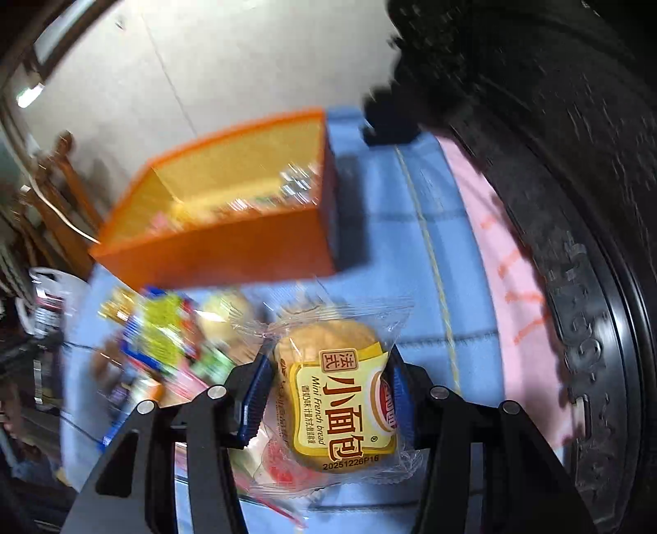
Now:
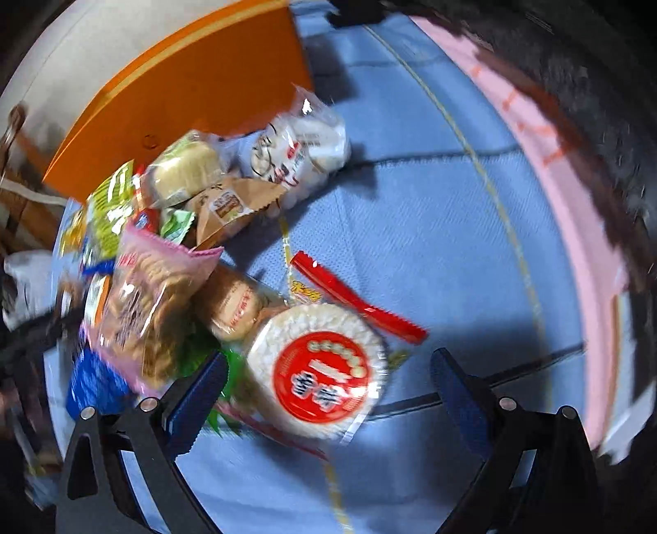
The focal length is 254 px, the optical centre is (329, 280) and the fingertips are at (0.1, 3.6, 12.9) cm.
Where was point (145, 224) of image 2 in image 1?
[191, 352]
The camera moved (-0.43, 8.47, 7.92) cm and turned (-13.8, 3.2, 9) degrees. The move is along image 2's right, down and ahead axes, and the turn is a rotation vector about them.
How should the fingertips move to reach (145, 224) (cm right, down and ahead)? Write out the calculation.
Same point in image 1: (191, 352)
Lens distortion: too large to triangulate
Estimated depth ≈ 15.4 cm
Right of the camera ≈ -14.2 cm
Down from the camera ≈ -4.3 cm
Offset = (right, down, depth) - fingertips = (-14.2, -4.3, 15.4) - (0.1, 3.6, 12.9) = (-14.3, -7.9, 2.5) cm
Is that point where the fingertips would close? no
